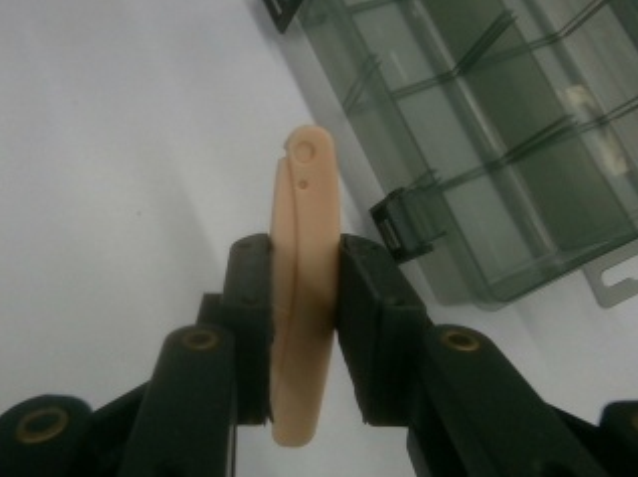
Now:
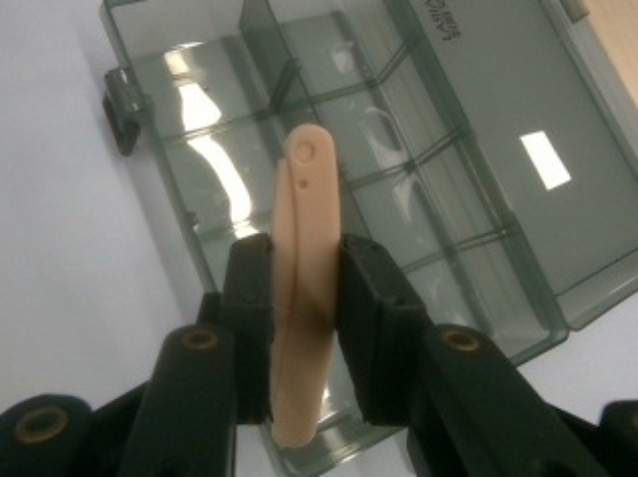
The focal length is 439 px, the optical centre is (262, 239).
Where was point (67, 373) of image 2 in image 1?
[242, 232]
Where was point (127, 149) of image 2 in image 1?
[283, 26]
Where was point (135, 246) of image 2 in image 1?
[293, 119]
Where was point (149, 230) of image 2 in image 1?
[305, 104]
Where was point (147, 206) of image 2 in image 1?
[301, 82]
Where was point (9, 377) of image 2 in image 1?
[191, 235]
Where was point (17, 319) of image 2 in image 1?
[193, 183]
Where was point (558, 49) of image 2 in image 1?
out of view
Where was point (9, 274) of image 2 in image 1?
[182, 144]
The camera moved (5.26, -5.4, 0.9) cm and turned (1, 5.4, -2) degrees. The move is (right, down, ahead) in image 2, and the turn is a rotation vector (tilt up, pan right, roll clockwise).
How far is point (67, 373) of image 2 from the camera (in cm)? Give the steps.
Same point in image 1: (242, 232)
Lens distortion: small
With the camera's turn undone = (242, 232) rotated by (-1, -5.4, 2) degrees = (200, 238)
Parallax in y = 238 - 373 = -135 px
Pixels from centre = 238 - 239 = -1 px
Depth = (focal length · move down - pixels from centre · move ahead) / parallax = (439 · (-5.4) - (-1) · 0.9) / (-135) = (-2370.6 - (-0.9)) / (-135) = -2369.7 / (-135) = 17.6 cm
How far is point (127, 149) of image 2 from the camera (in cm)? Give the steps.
Same point in image 1: (283, 26)
Lens distortion: small
With the camera's turn undone = (283, 26) rotated by (-1, -5.4, 2) degrees = (249, 36)
Parallax in x = 249 - 127 = 122 px
Pixels from centre = 249 - 262 = -13 px
Depth = (focal length · move right - pixels from centre · move ahead) / parallax = (439 · 5.26 - (-13) · 0.9) / 122 = (2309.14 - (-11.7)) / 122 = 2320.84 / 122 = 19.0 cm
